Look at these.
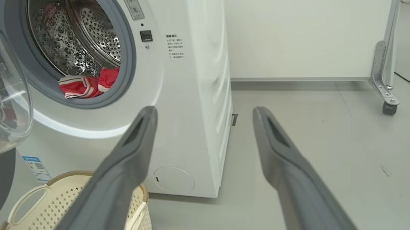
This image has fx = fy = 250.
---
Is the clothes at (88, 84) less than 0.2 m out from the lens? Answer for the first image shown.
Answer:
No.
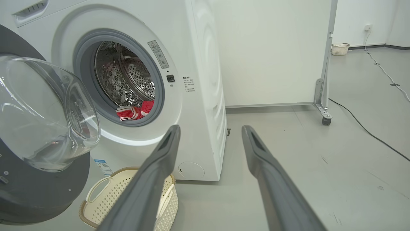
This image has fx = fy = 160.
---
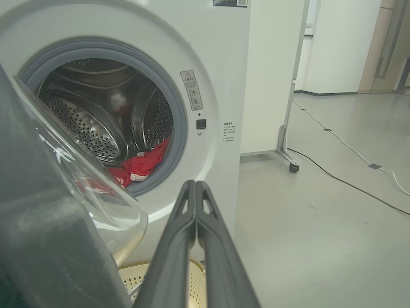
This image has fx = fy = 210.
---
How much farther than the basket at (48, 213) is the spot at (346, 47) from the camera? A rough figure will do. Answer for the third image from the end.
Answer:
0.33 m.
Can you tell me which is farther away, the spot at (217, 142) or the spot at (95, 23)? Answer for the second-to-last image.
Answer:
The spot at (217, 142).
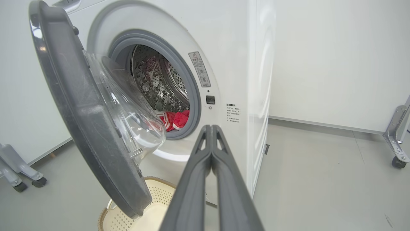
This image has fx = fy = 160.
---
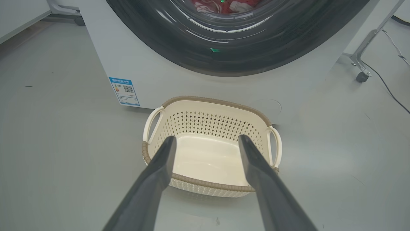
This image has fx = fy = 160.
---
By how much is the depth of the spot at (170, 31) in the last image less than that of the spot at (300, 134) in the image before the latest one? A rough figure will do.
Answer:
0.61 m.
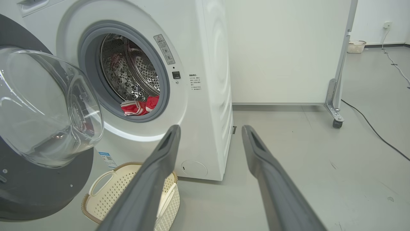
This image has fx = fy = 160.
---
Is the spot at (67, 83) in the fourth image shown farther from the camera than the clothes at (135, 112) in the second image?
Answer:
No.
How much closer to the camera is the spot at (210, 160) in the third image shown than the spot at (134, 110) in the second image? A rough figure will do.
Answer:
0.11 m.
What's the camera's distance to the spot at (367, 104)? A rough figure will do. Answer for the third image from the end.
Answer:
0.67 m.
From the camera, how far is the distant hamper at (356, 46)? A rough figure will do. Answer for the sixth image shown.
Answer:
2.05 m.
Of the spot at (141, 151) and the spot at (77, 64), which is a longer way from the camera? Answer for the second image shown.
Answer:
The spot at (141, 151).
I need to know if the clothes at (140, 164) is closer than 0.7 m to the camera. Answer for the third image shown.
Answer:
Yes.
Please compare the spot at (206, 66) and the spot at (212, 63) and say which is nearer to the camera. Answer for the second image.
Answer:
The spot at (206, 66).
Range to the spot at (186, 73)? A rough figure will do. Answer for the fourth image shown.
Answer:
0.34 m.
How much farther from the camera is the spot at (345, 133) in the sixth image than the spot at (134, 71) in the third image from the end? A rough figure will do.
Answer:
0.28 m.
